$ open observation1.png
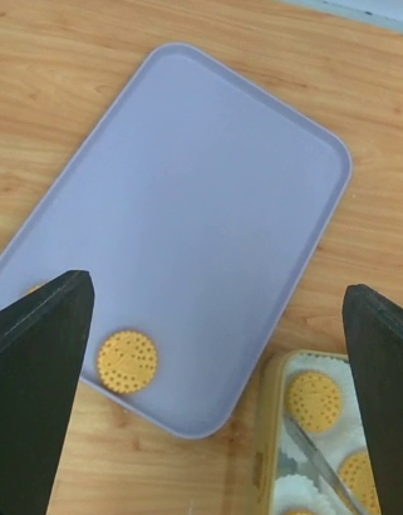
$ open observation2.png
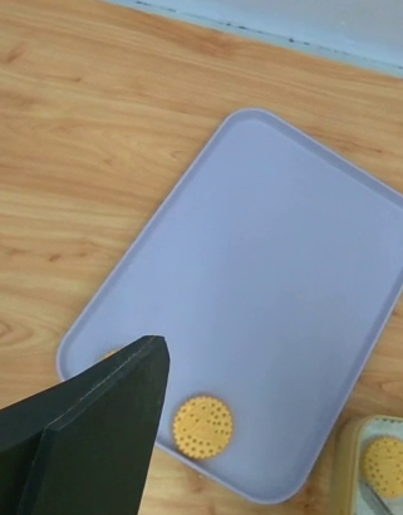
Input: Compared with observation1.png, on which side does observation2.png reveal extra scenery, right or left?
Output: Left
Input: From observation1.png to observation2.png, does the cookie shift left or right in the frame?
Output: Right
